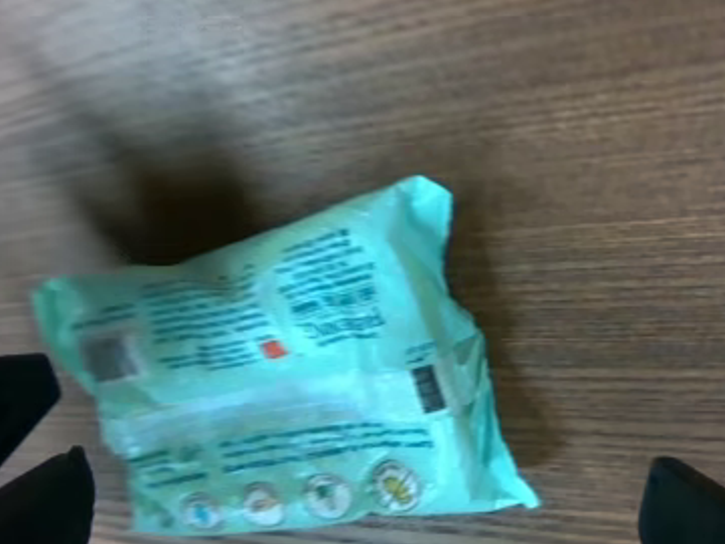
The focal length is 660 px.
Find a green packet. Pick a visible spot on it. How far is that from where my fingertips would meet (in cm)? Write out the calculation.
Where the fingertips would meet: pixel (364, 488), depth: about 9.5 cm
Green packet: pixel (276, 361), depth: about 15.7 cm
Ahead = object depth - fingertip depth = 15.7 - 9.5 = 6.2 cm
Right of the fingertips: about -2.1 cm
Down from the fingertips: about -0.8 cm
Straight-line distance = sqrt(ahead^2 + right^2 + down^2) = sqrt(6.2^2 + (-2.1)^2 + (-0.8)^2) = 6.6 cm
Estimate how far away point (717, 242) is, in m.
0.136
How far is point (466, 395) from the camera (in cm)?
14.6
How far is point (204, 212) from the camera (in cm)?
18.5
